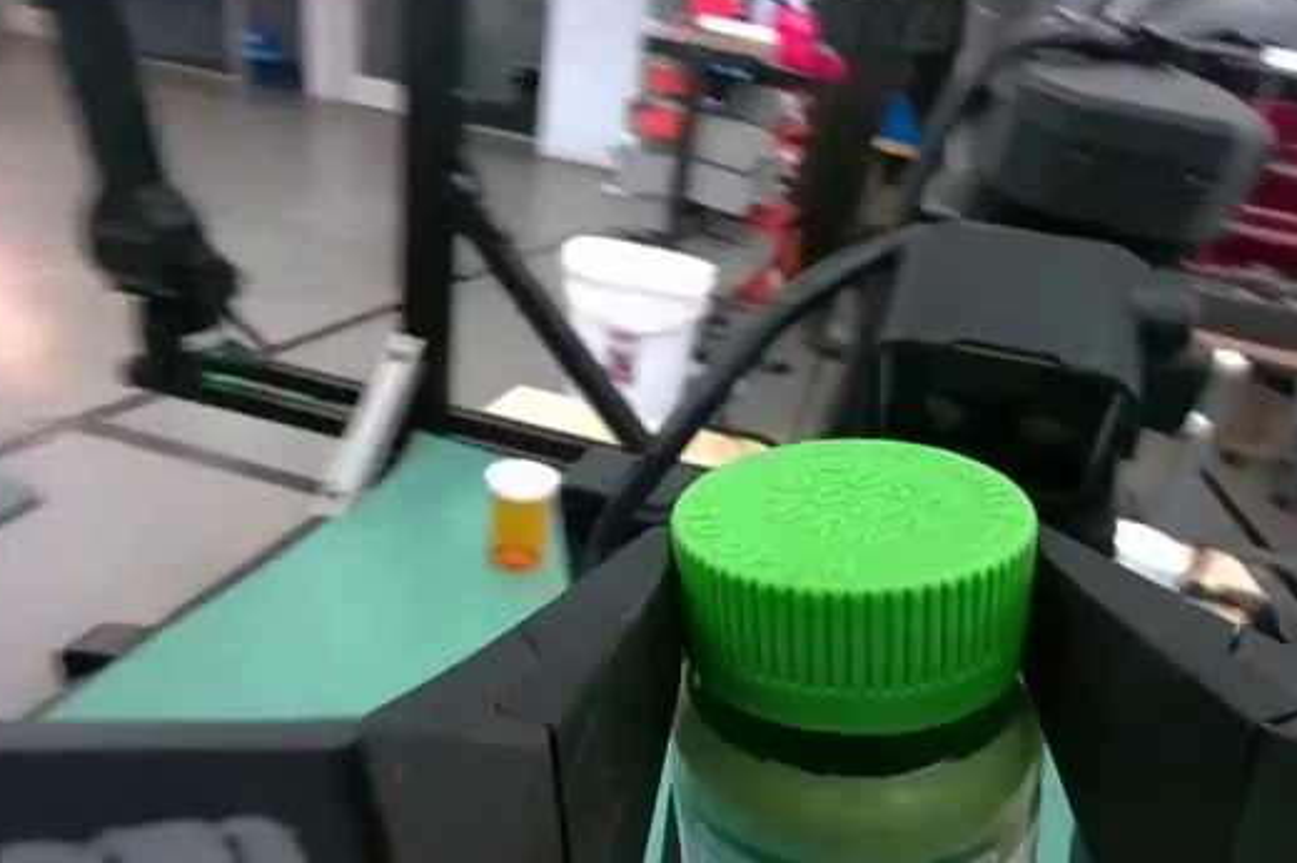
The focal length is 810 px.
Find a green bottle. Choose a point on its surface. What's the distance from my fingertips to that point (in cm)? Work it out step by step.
Where the fingertips would meet: pixel (842, 556), depth ~ 10.9 cm
Green bottle: pixel (856, 747), depth ~ 8.6 cm
Ahead = object depth - fingertip depth = 8.6 - 10.9 = -2.3 cm
Right of the fingertips ~ -0.1 cm
Down from the fingertips ~ 1.7 cm
Straight-line distance = sqrt(ahead**2 + right**2 + down**2) = sqrt((-2.3)**2 + (-0.1)**2 + 1.7**2) = 2.9 cm
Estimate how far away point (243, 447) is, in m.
2.248
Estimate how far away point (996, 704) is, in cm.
9.0
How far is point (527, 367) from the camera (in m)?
2.918
